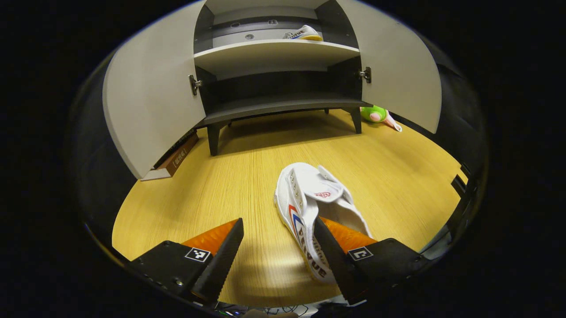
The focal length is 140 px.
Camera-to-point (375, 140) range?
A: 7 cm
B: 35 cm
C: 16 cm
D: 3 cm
B
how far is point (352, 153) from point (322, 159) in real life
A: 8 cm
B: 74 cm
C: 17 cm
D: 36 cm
A
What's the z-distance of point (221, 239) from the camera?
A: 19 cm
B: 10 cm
B
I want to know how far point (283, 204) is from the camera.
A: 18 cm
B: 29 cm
A
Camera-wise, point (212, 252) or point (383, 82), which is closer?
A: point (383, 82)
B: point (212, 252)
B
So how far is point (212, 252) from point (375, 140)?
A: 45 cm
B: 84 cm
A
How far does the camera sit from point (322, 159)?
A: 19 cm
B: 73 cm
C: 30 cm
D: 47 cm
C
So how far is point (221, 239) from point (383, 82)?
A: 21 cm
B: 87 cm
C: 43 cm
C
